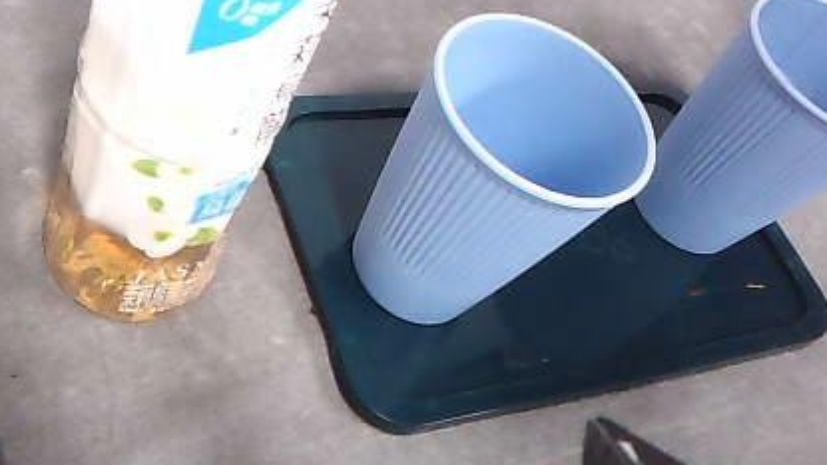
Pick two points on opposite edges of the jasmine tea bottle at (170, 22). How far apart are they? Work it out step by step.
True span ≈ 5.9 cm
Endpoints: (90, 6), (313, 51)
Span in pixels = √((313 − 90)² + (51 − 6)²) = 227 px
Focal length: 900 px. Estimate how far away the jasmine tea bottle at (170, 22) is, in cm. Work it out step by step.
Distance from the camera = focal length × true span ÷ span in pixels = 900 × 5.9 ÷ 227 = 23.4 cm
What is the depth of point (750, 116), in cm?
37.6
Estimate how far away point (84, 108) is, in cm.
26.3
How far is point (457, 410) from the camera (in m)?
0.350
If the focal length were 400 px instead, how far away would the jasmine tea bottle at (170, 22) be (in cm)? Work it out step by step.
Distance from the camera = focal length × true span ÷ span in pixels = 400 × 5.9 ÷ 227 = 10.4 cm
